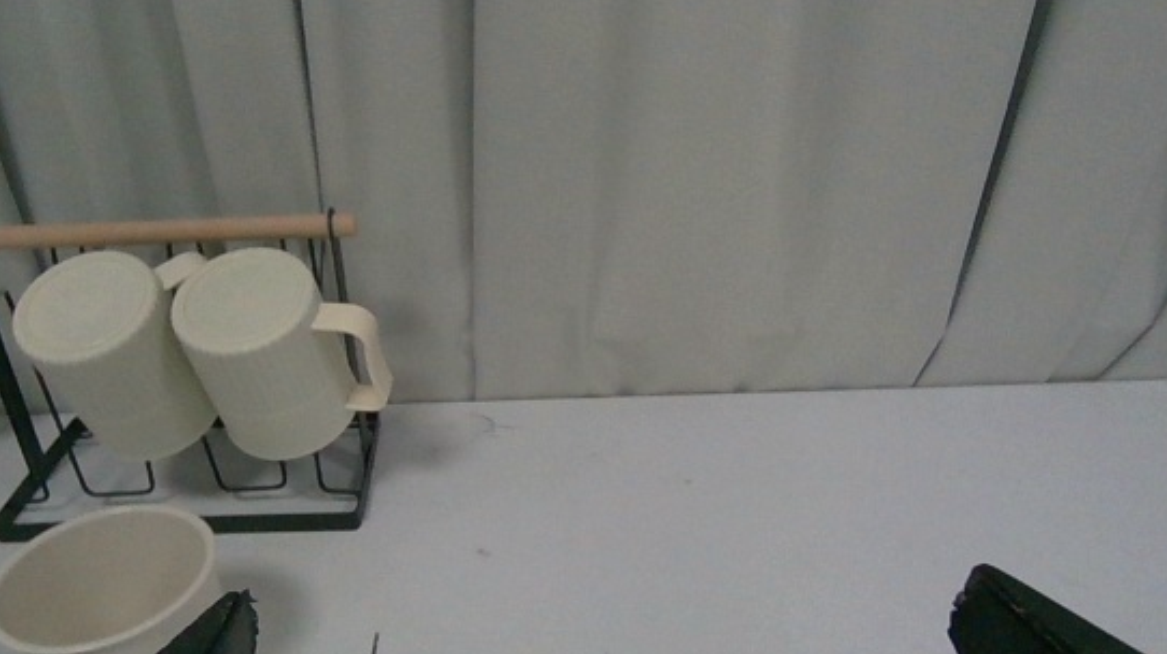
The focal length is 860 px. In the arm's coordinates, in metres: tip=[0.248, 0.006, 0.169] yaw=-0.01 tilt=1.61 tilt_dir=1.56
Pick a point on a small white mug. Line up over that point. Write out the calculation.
Small white mug: at (91, 323)
Spot straight below the gripper: below the image
Error right in the image ≈ -0.217 m
Error up in the image ≈ 0.321 m
Image right, in the arm's axes = (cos(yaw), sin(yaw)) = (cos(-0.01), sin(-0.01)) = (1.000, -0.010)
Image up, in the arm's axes = (-sin(yaw), cos(yaw)) = (0.010, 1.000)
Move = error right × image right + error up × image up = -0.217 × (1.000, -0.010) + 0.321 × (0.010, 1.000) = (-0.214, 0.323) m
New position = tip + move = (0.248, 0.006) + (-0.214, 0.323) = (0.034, 0.329) m
Length of the move = √((-0.214)² + 0.323²) = 0.387 m
Lined up to begin with (within 0.02 m)? 0.387 ≥ 0.02, so no
